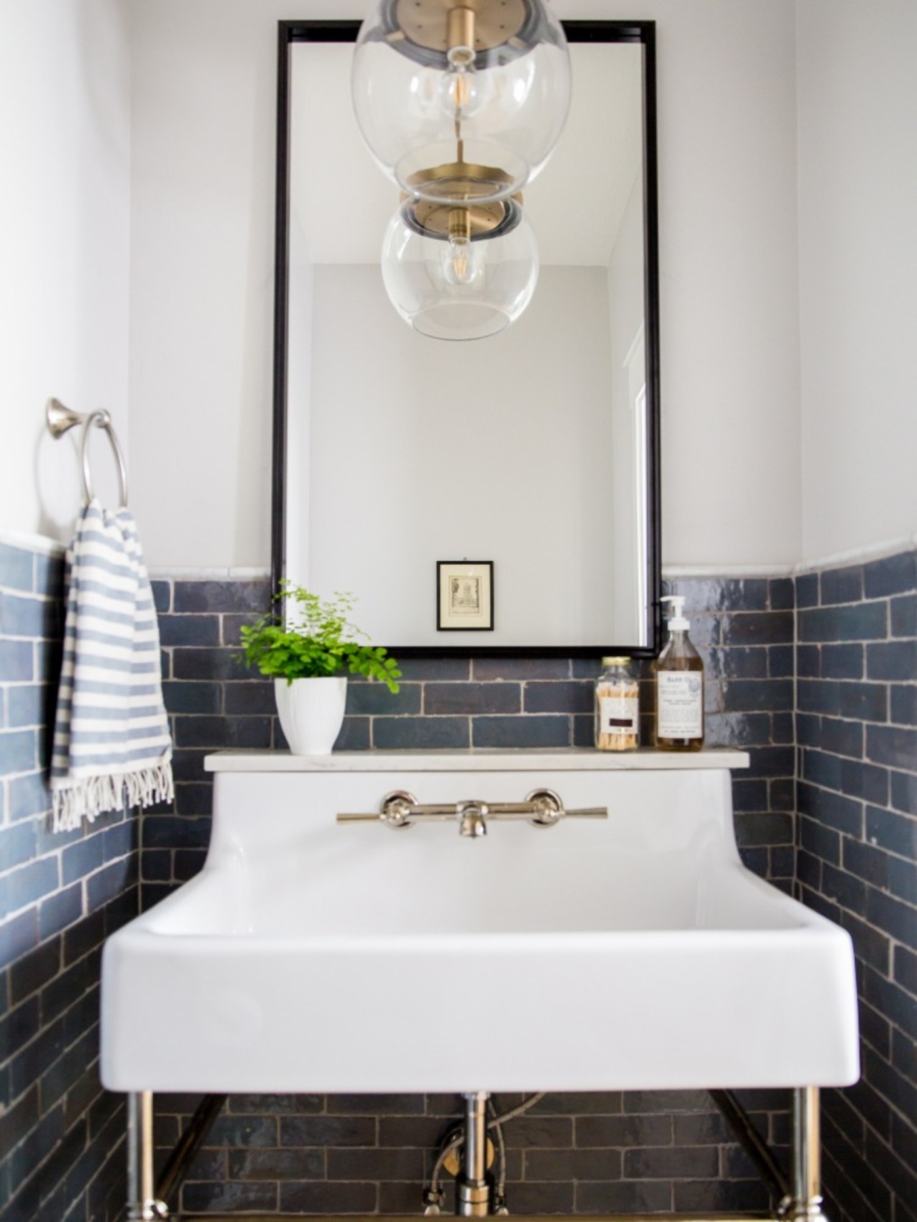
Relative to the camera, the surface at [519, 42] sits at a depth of 127.0 centimeters.
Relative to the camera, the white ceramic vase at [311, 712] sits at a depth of 168.2 centimeters.
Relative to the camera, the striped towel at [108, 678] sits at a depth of 155.0 centimeters.
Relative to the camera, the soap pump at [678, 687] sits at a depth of 172.7 centimeters.
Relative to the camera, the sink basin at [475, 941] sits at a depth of 125.5 centimeters.
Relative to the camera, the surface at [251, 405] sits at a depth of 183.3 centimeters.
